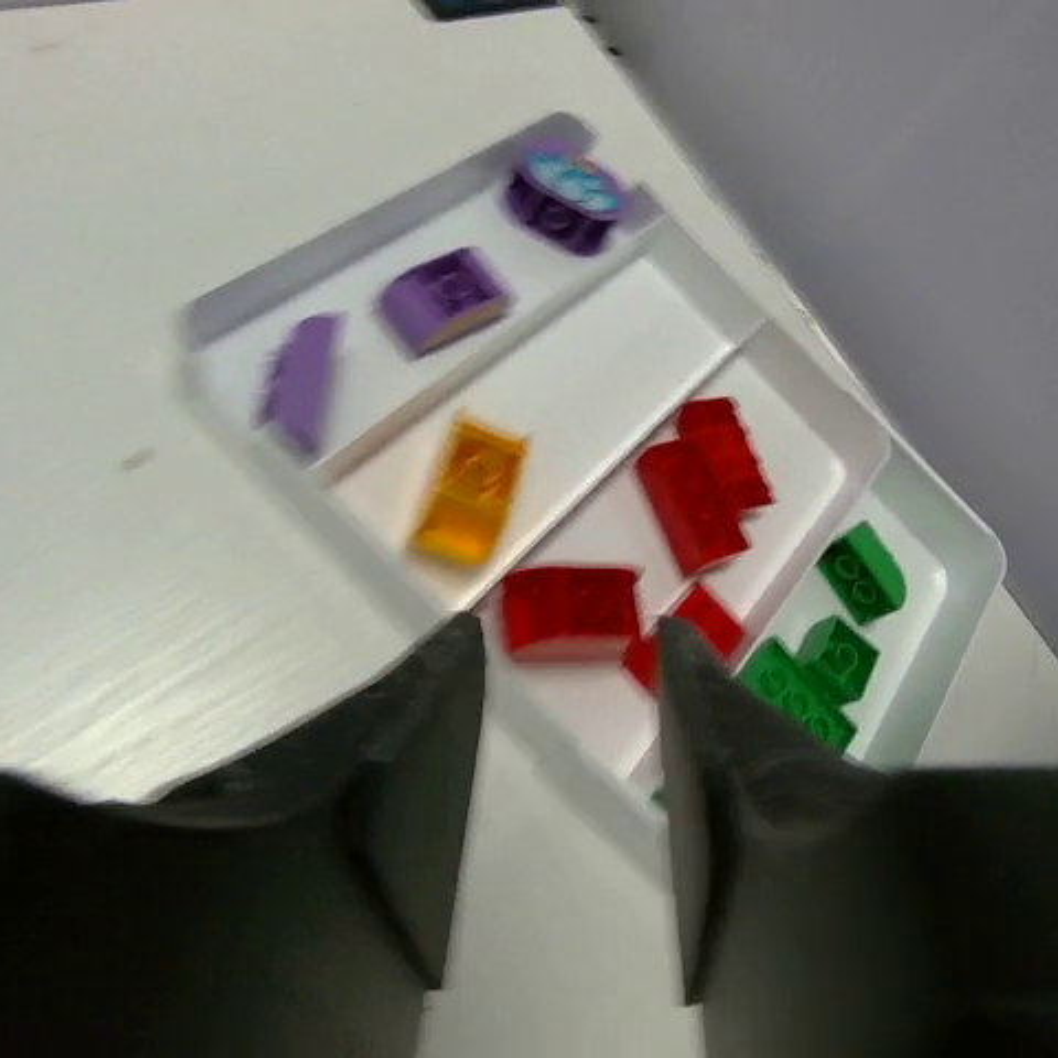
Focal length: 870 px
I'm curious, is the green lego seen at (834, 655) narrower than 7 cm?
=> Yes
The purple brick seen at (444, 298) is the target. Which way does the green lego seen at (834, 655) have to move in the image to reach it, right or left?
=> Left
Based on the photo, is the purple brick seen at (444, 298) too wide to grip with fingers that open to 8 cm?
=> No
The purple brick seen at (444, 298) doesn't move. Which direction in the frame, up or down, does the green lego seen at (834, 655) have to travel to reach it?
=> Up
